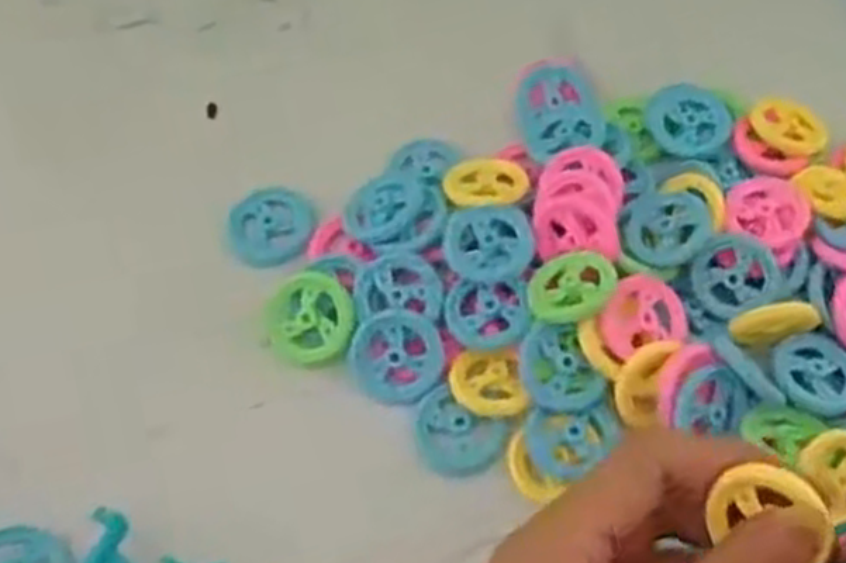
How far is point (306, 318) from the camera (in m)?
0.353
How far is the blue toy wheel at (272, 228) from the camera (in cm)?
38.2
